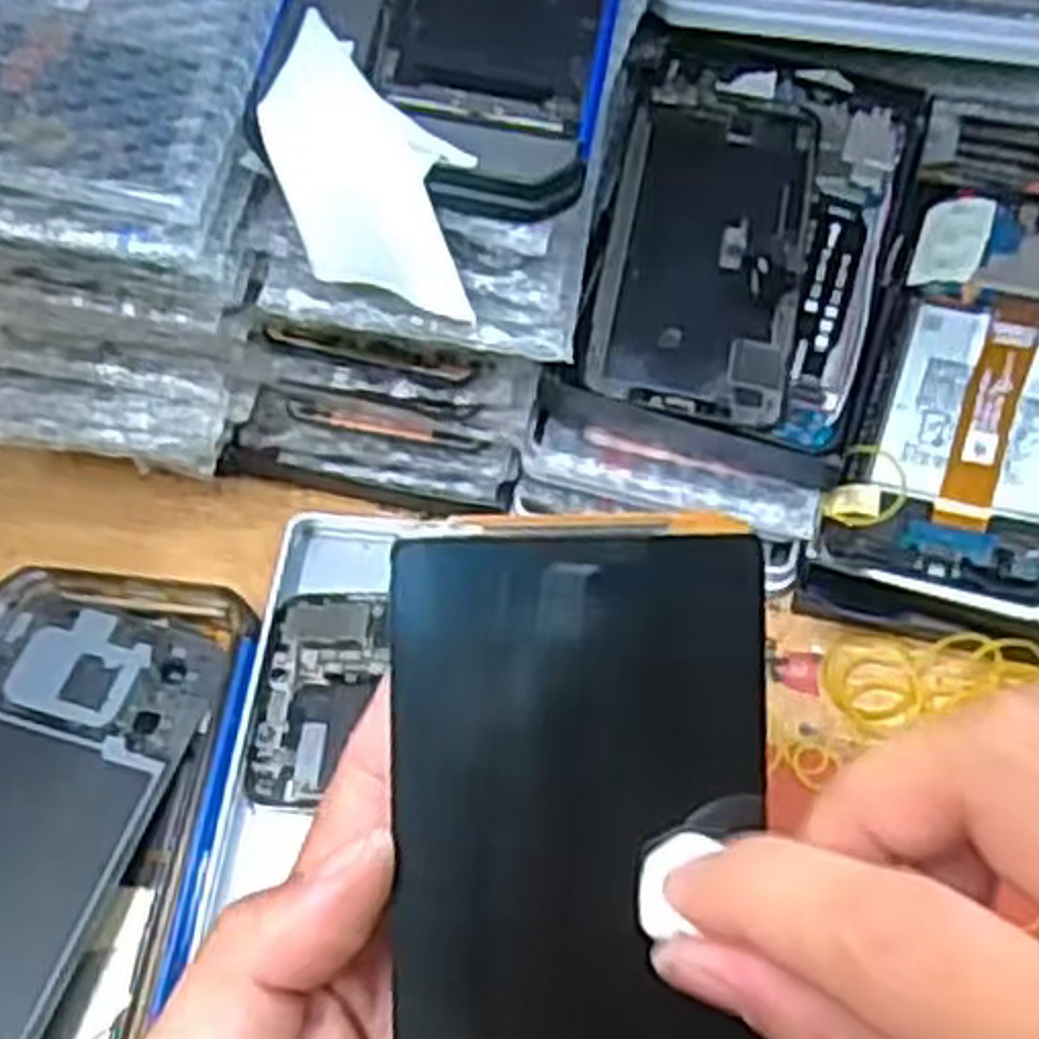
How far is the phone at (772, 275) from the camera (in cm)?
45.8
